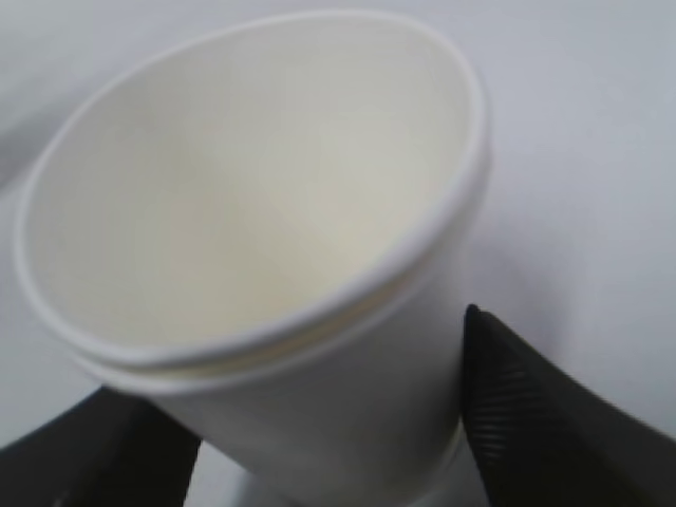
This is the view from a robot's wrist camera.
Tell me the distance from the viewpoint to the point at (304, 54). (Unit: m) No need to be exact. 0.10 m
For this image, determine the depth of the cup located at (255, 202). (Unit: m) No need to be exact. 0.13 m
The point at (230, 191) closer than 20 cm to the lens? yes
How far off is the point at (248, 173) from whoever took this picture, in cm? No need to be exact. 12 cm
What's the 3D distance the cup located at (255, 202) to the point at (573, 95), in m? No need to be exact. 0.16 m
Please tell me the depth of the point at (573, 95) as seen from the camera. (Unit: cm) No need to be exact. 22 cm
